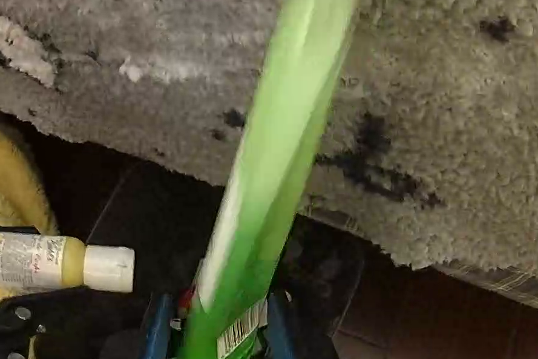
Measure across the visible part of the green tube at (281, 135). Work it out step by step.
Actual size ≈ 1.7 cm
Edge pixels: (245, 124), (318, 147)
Size in the image = √((318 − 245)² + (147 − 124)²) = 77 px
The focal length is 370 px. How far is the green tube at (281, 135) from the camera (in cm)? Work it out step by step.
Depth = focal length × actual size ÷ size in the image = 370 × 1.7 ÷ 77 = 8.2 cm
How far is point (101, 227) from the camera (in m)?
0.275
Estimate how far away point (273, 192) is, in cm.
8.3
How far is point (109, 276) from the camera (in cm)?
17.7
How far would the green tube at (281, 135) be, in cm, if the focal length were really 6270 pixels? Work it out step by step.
Depth = focal length × actual size ÷ size in the image = 6270 × 1.7 ÷ 77 = 138.4 cm
